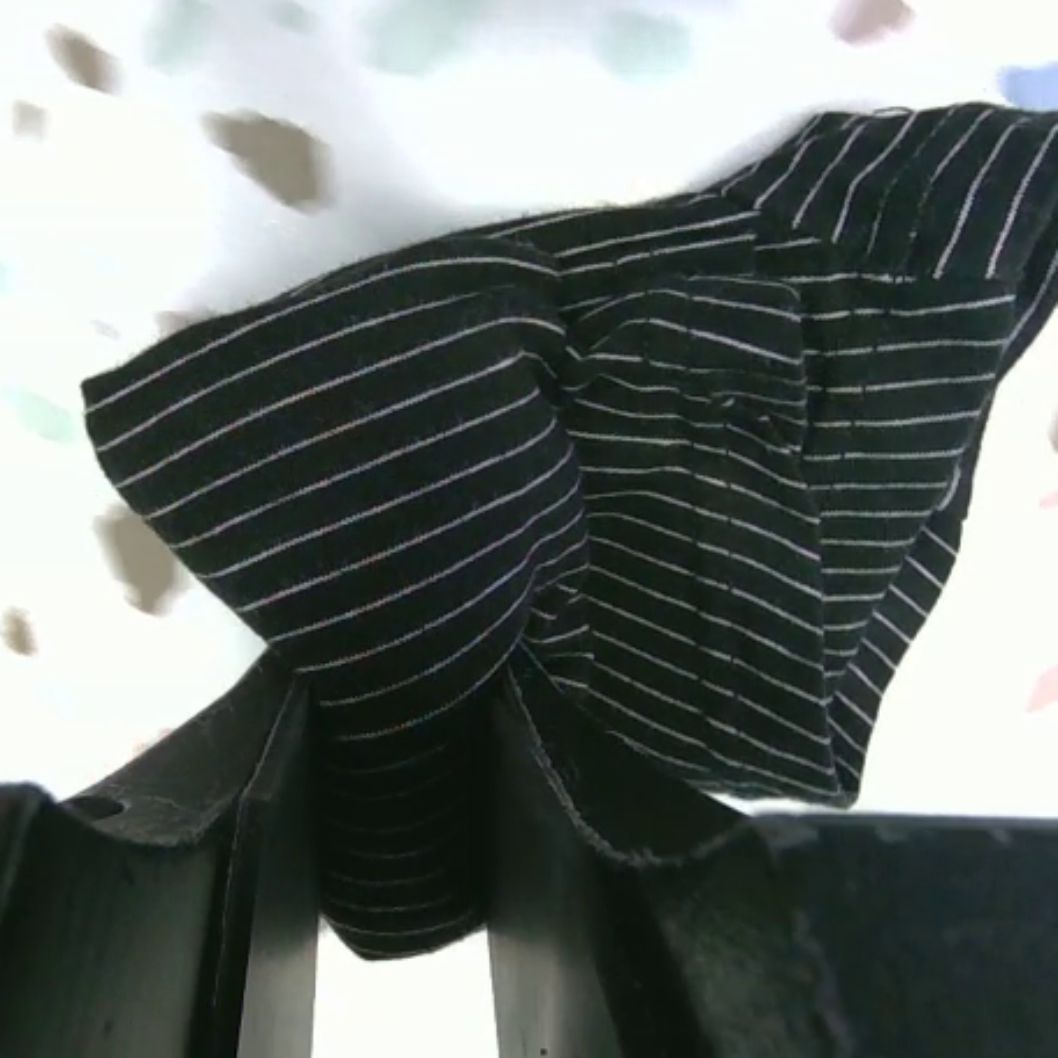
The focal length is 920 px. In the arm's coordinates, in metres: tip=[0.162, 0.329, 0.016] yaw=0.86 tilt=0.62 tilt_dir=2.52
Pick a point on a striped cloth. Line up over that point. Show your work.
Striped cloth: pixel (636, 455)
Where the gripper would land: (402, 639)
Error right in the image ≈ 0.034 m
Error up in the image ≈ 0.032 m
Image right, in the arm's axes = (cos(yaw), sin(yaw)) = (cos(0.86), sin(0.86)) = (0.652, 0.758)
Image up, in the arm's axes = (-sin(yaw), cos(yaw)) = (-0.758, 0.652)
Move = error right × image right + error up × image up = 0.034 × (0.652, 0.758) + 0.032 × (-0.758, 0.652) = (-0.002, 0.047) m
New position = tip + move = (0.162, 0.329) + (-0.002, 0.047) = (0.160, 0.376) m
Distance to move = √((-0.002)² + 0.047²) = 0.047 m
Lined up before moving (within 0.02 m)? 0.047 ≥ 0.02, so no
